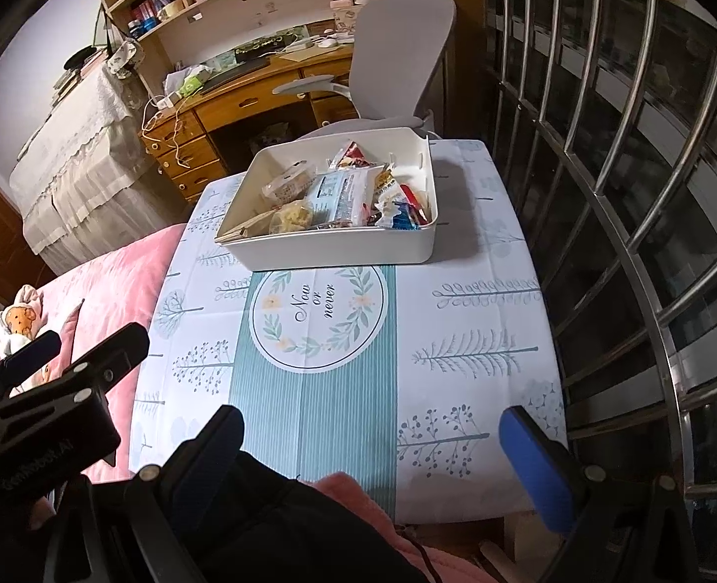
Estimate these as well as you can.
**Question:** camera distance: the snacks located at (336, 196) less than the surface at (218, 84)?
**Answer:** yes

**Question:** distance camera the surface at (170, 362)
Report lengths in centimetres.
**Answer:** 43.0

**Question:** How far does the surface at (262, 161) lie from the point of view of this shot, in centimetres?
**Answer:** 53.7

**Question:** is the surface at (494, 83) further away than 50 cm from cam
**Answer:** yes

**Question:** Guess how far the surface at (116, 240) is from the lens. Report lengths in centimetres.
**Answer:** 146.5

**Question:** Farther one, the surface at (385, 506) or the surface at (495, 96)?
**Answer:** surface at (495, 96)

